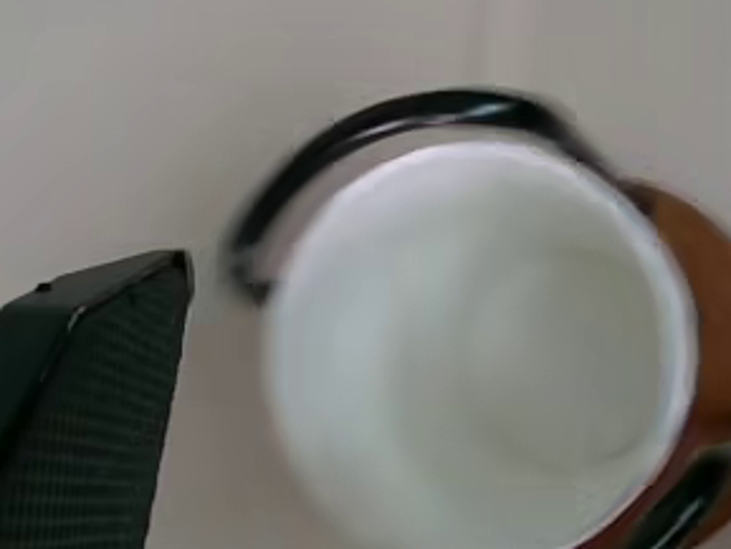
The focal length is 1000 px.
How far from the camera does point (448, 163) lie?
0.190 m

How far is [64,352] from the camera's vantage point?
0.239 ft

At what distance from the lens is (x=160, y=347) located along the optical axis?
3.77 inches

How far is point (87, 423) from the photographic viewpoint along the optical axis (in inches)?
3.02

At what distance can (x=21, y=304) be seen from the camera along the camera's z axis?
80mm

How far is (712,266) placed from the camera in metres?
0.251
